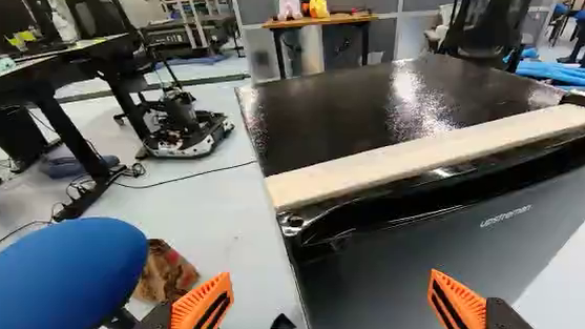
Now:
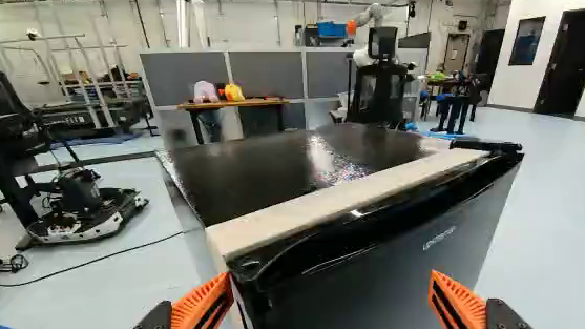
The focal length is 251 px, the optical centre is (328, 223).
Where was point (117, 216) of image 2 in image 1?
[209, 138]
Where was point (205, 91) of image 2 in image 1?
[289, 7]
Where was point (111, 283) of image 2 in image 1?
[205, 196]
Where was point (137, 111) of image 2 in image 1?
[226, 30]
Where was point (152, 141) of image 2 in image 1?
[239, 63]
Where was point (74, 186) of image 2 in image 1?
[175, 107]
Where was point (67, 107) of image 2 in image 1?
[167, 25]
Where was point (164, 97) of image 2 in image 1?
[250, 14]
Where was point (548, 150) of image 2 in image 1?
out of view
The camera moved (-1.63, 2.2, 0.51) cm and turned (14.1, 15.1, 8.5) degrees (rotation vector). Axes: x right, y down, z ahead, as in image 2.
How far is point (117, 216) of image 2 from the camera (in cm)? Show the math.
In image 1: (209, 138)
Lens distortion: small
With the camera's turn undone = (209, 138) rotated by (-14.1, -15.1, -8.5) degrees = (114, 220)
Parallax in y = 220 − 216 = 4 px, too small to triangulate
Estimated depth ≈ 168.8 cm
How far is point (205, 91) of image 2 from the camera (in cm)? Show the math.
In image 1: (289, 7)
Lens distortion: small
With the camera's turn undone = (289, 7) rotated by (-14.1, -15.1, -8.5) degrees = (203, 96)
Parallax in y = 96 − 91 = 5 px, too small to triangulate
Estimated depth ≈ 243.6 cm
